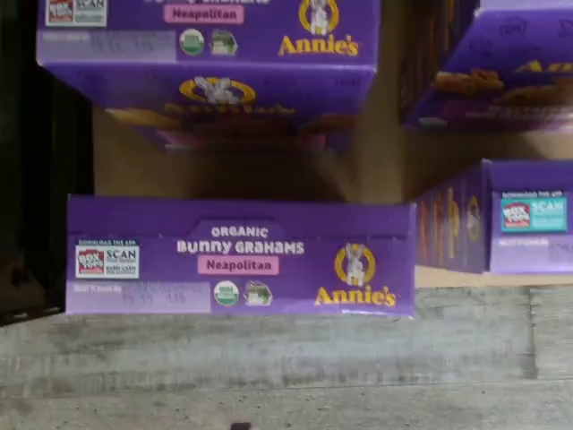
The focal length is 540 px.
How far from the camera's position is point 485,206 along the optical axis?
0.211 metres

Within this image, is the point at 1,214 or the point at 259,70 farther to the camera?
the point at 1,214

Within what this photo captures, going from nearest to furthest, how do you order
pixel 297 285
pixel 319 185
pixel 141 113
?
pixel 297 285 → pixel 141 113 → pixel 319 185

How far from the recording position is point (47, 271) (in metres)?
0.353

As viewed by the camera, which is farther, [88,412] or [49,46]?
[88,412]

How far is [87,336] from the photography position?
48.7 centimetres

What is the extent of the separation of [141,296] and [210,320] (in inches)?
10.94

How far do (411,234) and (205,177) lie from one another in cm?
24.0

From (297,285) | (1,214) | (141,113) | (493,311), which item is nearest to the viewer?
(297,285)

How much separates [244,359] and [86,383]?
0.469 feet

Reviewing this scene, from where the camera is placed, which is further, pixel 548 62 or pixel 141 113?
pixel 141 113

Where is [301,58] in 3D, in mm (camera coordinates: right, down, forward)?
(3, -66, 216)

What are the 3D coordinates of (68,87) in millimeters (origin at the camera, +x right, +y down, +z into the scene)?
(-151, -92, 364)

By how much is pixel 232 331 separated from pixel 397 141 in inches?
8.57

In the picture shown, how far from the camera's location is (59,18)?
21.7 centimetres

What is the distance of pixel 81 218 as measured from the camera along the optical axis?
0.213 m

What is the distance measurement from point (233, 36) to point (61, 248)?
215mm

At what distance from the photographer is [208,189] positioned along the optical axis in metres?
0.416

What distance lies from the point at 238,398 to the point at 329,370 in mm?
83

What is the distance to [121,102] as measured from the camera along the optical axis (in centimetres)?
27.2

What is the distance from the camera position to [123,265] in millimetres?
211

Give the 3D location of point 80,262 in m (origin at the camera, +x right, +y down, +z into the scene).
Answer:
(-0.084, 0.015, 0.212)

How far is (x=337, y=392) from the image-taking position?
47.2 centimetres
